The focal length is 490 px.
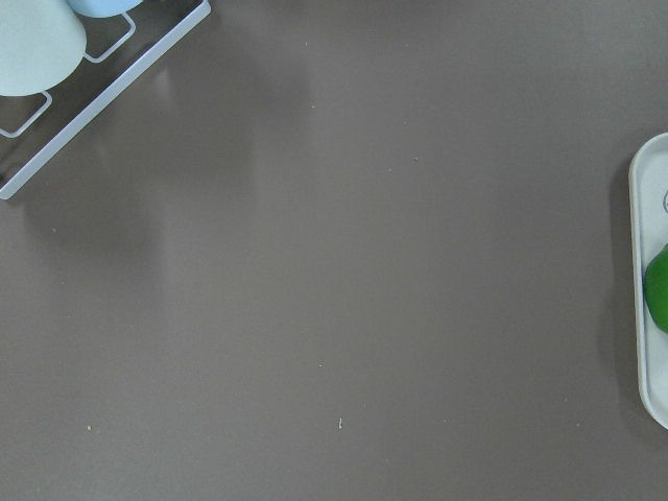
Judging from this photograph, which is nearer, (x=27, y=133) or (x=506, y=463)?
(x=506, y=463)

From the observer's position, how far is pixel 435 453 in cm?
35.2

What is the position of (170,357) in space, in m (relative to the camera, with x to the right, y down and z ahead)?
(-0.123, 0.078, 0.364)

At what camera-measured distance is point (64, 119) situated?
38.4 cm

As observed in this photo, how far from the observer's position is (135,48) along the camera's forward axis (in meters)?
0.386

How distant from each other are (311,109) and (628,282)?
27.3 centimetres

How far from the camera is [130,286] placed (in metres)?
0.370

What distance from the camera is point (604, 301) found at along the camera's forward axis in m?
0.359

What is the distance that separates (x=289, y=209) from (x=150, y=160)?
0.116 metres

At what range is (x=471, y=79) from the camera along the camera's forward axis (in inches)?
14.90

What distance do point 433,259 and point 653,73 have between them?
0.741 ft

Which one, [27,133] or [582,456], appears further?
[27,133]

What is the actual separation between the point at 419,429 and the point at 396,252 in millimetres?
131

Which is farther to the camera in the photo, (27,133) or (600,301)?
(27,133)

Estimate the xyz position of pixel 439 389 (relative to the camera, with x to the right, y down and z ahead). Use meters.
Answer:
(0.077, 0.100, 0.356)

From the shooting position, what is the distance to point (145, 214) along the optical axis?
0.375m

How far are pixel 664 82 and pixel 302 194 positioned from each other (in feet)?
0.964

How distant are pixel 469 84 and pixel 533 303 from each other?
6.90 inches

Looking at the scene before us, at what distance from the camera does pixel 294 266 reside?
368 millimetres

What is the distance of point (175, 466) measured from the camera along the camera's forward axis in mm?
356

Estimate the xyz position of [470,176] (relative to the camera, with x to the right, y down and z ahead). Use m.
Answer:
(0.104, -0.058, 0.371)
